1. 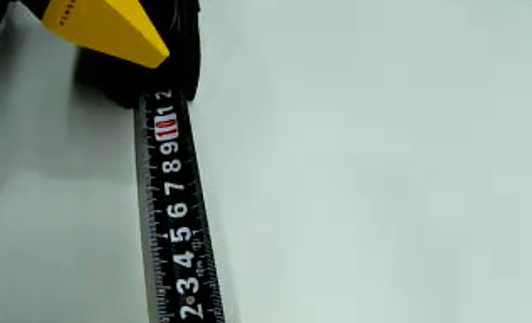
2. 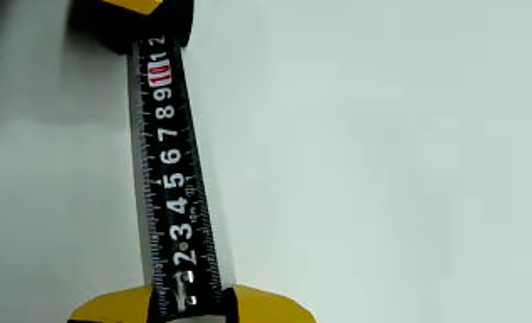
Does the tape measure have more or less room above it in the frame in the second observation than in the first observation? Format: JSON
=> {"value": "less"}
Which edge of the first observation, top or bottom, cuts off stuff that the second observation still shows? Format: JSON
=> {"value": "bottom"}
